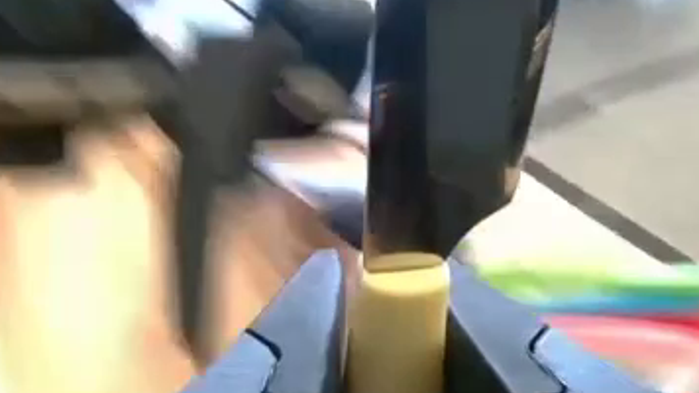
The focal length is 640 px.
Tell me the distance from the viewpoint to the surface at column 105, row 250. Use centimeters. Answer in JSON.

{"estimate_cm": 51.0}

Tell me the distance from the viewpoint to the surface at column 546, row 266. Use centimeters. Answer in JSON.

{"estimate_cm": 45.1}

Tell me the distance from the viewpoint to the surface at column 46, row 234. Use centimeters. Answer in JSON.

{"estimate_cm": 52.5}

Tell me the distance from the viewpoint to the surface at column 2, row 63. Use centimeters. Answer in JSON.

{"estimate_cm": 15.5}

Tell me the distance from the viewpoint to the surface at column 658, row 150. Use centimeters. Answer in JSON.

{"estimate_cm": 218.2}

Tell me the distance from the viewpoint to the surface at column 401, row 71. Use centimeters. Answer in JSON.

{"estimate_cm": 7.1}

